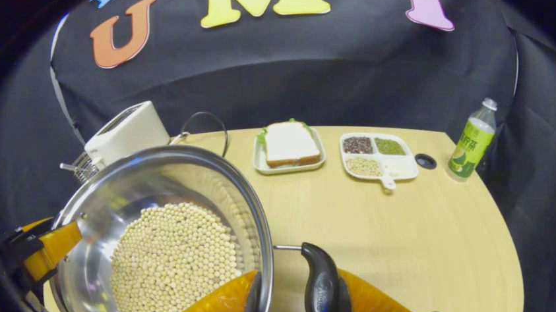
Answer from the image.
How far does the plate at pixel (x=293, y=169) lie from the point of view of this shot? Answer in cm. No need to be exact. Around 42 cm.
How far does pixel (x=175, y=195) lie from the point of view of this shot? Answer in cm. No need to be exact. Around 23 cm.
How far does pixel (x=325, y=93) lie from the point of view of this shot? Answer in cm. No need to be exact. Around 60 cm.
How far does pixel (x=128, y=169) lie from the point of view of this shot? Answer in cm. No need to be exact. Around 21 cm.
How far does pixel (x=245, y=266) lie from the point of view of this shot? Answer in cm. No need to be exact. Around 16 cm.
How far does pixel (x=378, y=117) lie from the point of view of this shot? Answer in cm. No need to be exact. Around 63 cm.
